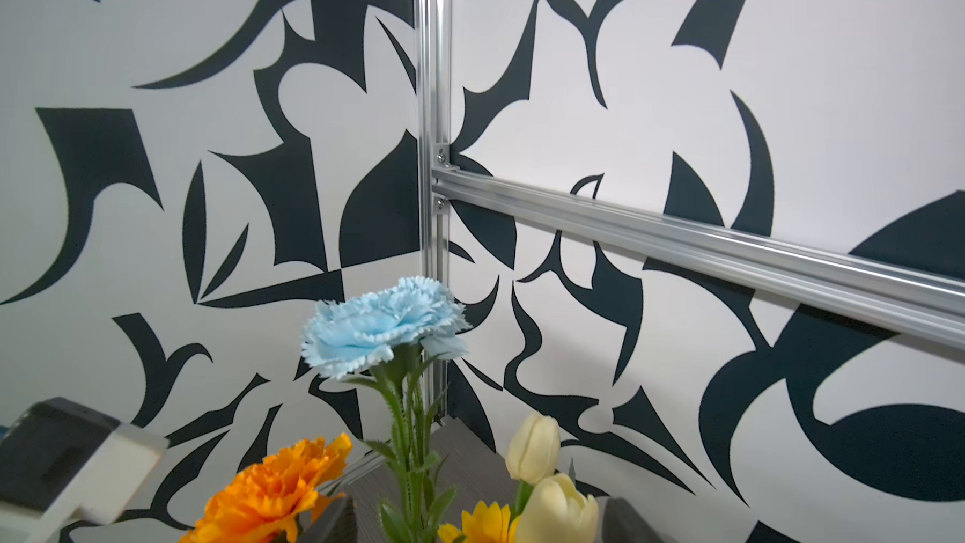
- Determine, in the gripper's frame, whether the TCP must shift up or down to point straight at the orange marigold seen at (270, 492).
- down
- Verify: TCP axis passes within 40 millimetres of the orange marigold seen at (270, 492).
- no
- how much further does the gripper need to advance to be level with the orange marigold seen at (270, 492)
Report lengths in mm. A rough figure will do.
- around 34 millimetres
